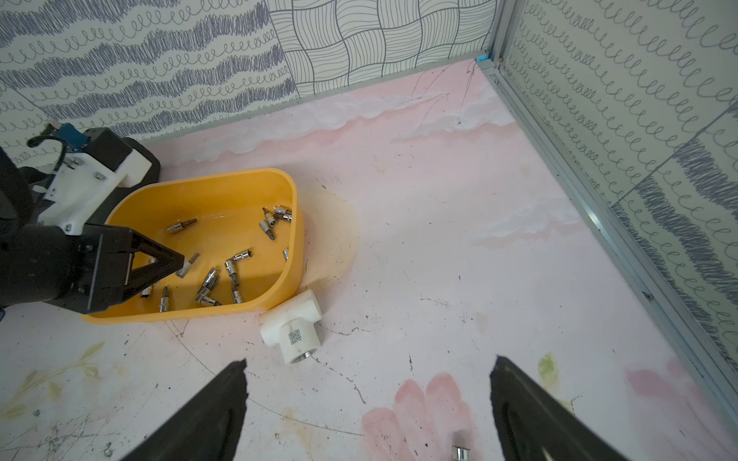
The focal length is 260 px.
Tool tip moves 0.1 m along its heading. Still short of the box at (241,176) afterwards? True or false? True.
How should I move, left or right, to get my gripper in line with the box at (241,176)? Left.
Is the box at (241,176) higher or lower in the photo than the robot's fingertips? Higher.
